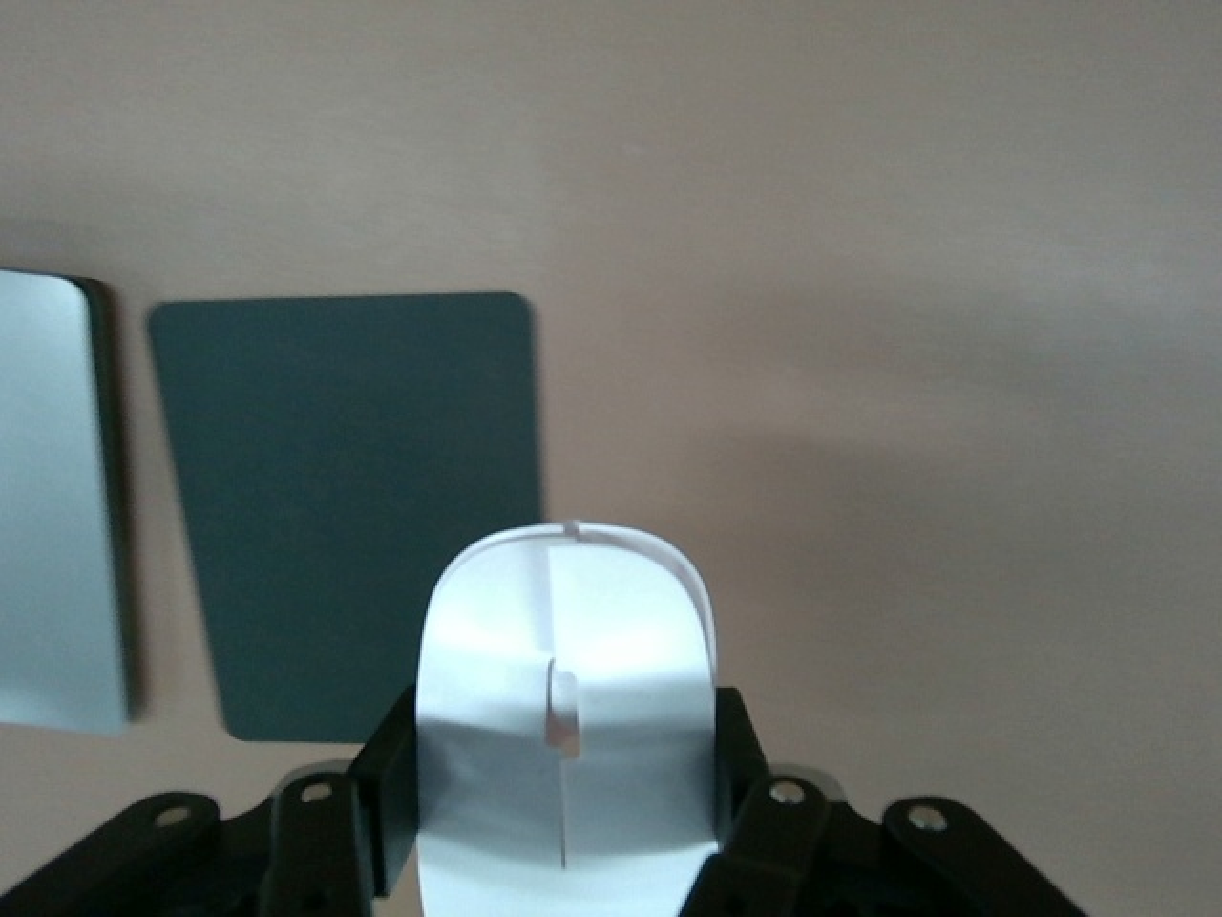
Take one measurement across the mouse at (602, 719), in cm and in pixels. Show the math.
Physical size ≈ 5.3 cm
Endpoints: (417, 719), (713, 719)
Size in the image = 713 - 417 = 296 px
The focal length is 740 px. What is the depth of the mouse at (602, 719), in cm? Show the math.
Depth = focal length * physical size / size in the image = 740 * 5.3 / 296 = 13.2 cm
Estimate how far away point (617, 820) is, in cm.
13.1
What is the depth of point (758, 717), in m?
0.333
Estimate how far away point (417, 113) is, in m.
0.274
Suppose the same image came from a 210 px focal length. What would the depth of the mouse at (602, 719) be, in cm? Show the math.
Depth = focal length * physical size / size in the image = 210 * 5.3 / 296 = 3.8 cm
